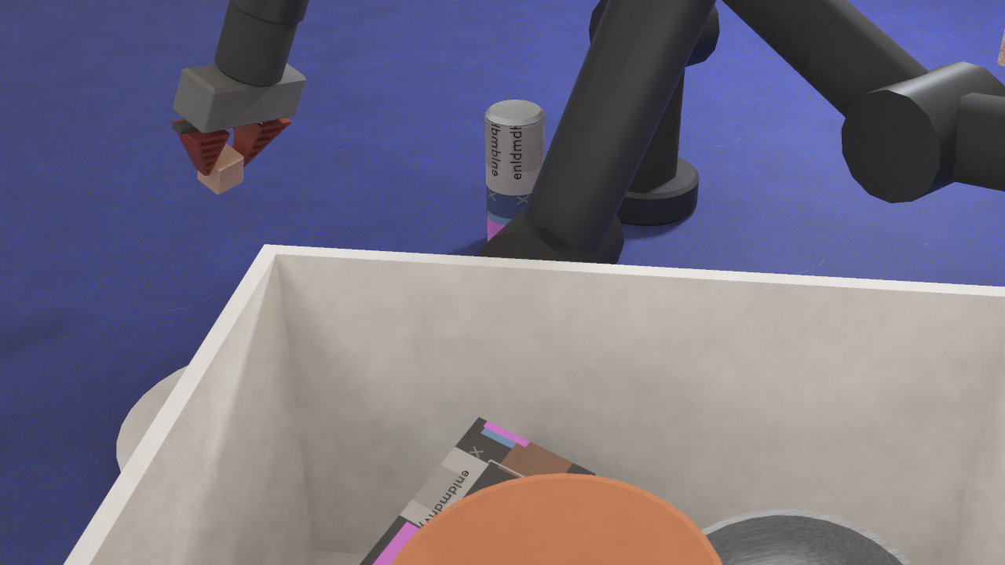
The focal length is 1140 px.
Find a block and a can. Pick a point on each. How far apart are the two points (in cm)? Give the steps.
Block: pixel (224, 171), depth ≈ 95.7 cm
Can: pixel (512, 158), depth ≈ 99.3 cm
Offset in the image plane ≈ 24.3 cm
Depth offset = 99.3 - 95.7 = 3.6 cm
Total distance = √(offset in the image plane² + depth offset²) = √(24.3² + 3.6²) = 24.6 cm
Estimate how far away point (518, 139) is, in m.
0.98
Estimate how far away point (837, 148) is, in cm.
124.0
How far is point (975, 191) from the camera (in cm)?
114.9
